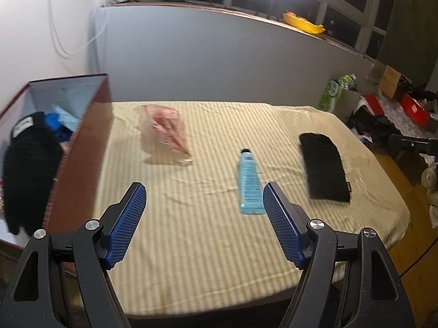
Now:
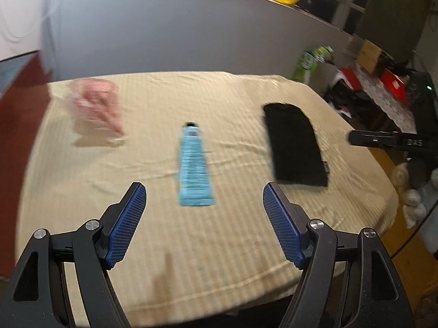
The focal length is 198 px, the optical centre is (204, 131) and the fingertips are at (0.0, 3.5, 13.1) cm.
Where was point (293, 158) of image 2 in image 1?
[323, 178]
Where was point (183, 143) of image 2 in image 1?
[241, 166]
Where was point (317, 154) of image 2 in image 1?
[342, 176]
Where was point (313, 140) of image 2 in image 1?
[339, 164]
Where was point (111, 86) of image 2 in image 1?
[177, 114]
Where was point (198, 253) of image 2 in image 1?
[255, 249]
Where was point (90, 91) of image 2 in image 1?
[163, 118]
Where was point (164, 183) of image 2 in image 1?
[227, 196]
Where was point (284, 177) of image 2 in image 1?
[316, 194]
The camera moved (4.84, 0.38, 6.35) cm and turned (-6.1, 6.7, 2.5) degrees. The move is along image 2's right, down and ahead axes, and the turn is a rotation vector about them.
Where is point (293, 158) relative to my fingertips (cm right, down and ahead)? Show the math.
In image 1: (323, 178)
Lens distortion: too large to triangulate
Estimated depth ~ 25.4 cm
Right of the camera ~ 12.3 cm
Down from the camera ~ 3.6 cm
Offset = (right, down, depth) - fingertips = (12.3, 3.6, 25.4) - (0.0, 3.5, 13.1) = (12.3, 0.1, 12.3) cm
Is that point where the fingertips would close? no
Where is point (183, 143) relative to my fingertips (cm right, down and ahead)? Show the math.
In image 1: (241, 166)
Lens distortion: small
Without the rotation = (241, 166) rotated by (6.1, -6.7, -2.5) degrees = (218, 143)
Shift in x = 218 - 183 = 35 px
Pixels from centre = 218 - 204 = 14 px
Depth = (focal length * move right - pixels from centre * move ahead) / shift = (198 * 4.84 - 14 * 6.35) / 35 = (958.32 - 88.9) / 35 = 869.42 / 35 = 24.8 cm
Right of the camera = (x - centre x) * depth / focal length = (183 - 204) * 24.8 / 198 = -2.6 cm
Down from the camera = (y - centre y) * depth / focal length = (143 - 131) * 24.8 / 198 = 1.5 cm
Offset = (right, down, depth) - fingertips = (-2.6, 1.5, 24.8) - (0.0, 3.5, 13.1) = (-2.6, -2.0, 11.7) cm
Is that point where the fingertips would close? no
